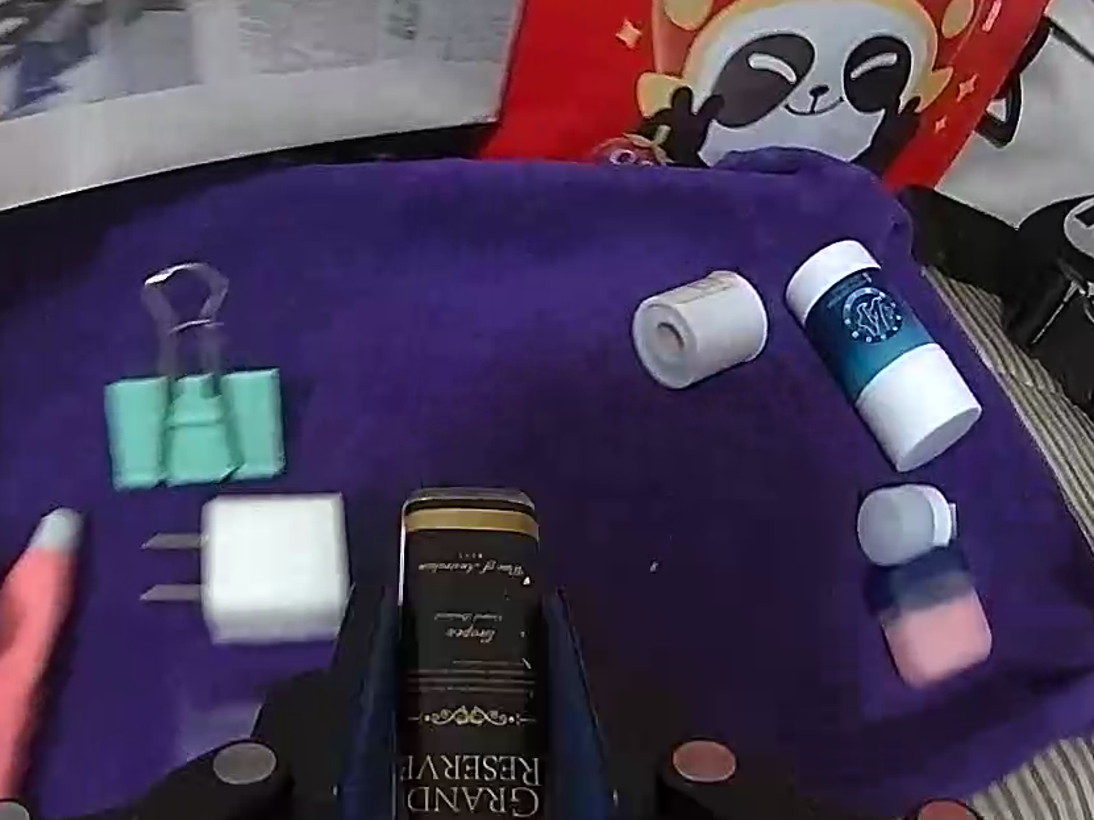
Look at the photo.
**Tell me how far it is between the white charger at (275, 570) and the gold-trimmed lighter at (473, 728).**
6.6 centimetres

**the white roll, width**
2.8 centimetres

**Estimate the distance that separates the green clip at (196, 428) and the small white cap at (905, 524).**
19.3 centimetres

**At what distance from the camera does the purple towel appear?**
24.9 centimetres

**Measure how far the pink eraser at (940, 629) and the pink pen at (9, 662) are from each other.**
23.2 centimetres

